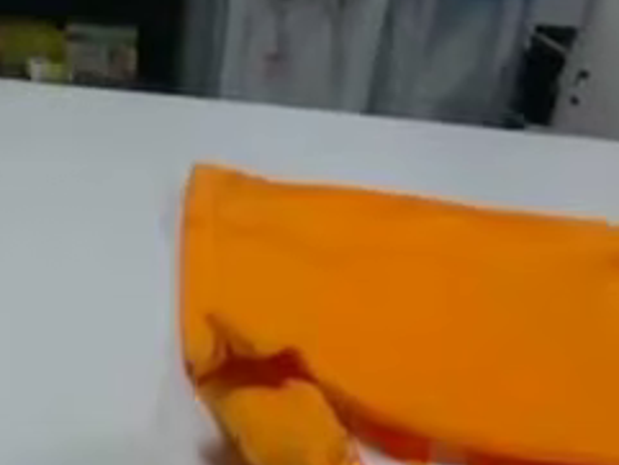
Query: Work out how far the point at (353, 391) is from the camera's viewpoint.
a: 534mm b: 941mm c: 172mm d: 303mm
Result: d
Query: From the camera, how far is the point at (242, 301)?
a: 167mm b: 353mm
Result: b
Query: I want to know how far the point at (193, 381) is from the camera.
a: 1128mm b: 730mm c: 305mm d: 472mm
Result: c
Query: Report the depth difference of the point at (612, 214) with respect to the point at (496, 296).
a: 468mm b: 255mm c: 139mm
Result: c
